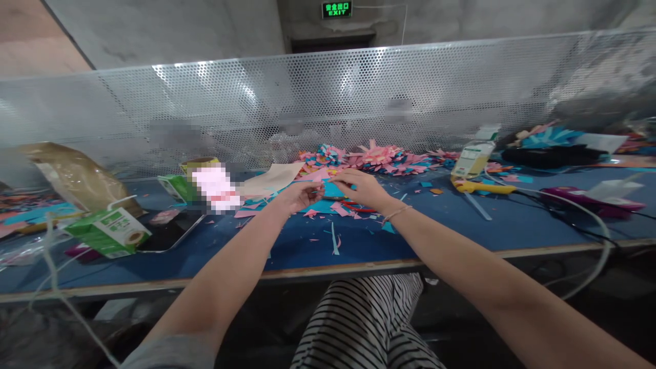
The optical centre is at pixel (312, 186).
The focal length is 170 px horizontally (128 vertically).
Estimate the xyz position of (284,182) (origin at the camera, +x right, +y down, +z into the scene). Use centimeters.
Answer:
(-9.8, -1.7, 58.4)

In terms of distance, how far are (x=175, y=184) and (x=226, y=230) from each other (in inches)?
10.69

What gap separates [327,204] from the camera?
42.3cm

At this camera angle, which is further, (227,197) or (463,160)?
(463,160)

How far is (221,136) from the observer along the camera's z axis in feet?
3.752

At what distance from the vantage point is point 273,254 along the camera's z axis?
0.952ft

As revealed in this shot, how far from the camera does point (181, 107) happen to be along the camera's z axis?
121.4cm

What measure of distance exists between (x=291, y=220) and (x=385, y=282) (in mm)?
310

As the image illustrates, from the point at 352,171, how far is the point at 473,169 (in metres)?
0.458

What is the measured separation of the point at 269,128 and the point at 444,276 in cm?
131.5

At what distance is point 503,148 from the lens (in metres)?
0.738

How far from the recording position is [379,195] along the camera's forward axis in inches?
11.32

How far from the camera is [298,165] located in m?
0.643

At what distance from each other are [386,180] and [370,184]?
0.300 meters

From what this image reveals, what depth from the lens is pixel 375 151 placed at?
0.596 m

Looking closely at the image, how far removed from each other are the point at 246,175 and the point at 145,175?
0.484m

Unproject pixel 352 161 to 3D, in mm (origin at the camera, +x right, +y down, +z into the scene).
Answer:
(171, -139, 704)

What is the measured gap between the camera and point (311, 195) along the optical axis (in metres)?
0.357

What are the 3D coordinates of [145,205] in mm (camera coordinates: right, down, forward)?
(-556, 84, 553)
